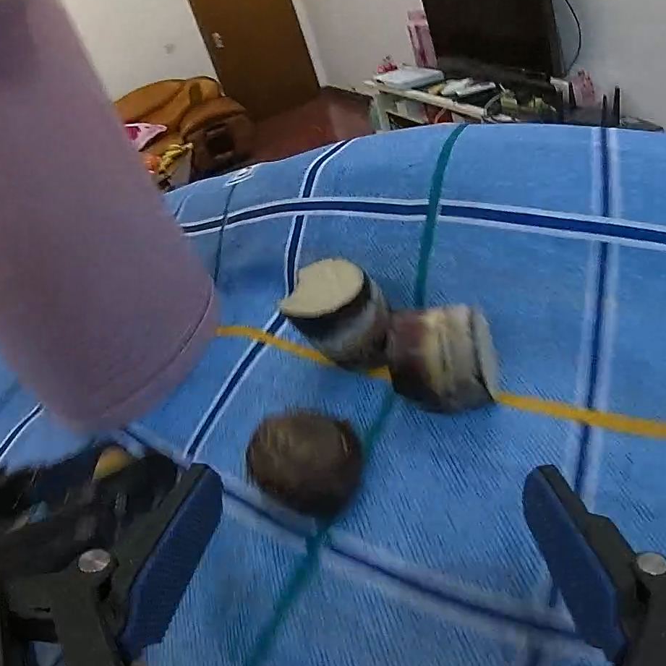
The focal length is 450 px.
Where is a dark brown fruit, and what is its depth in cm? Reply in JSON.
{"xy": [302, 456], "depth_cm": 14.1}
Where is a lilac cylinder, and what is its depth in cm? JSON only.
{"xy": [25, 189], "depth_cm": 13.4}
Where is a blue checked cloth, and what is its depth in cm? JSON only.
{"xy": [427, 659], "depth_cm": 10.7}
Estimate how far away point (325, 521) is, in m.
0.147
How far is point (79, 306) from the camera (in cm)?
17.2
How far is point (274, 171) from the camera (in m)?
0.261
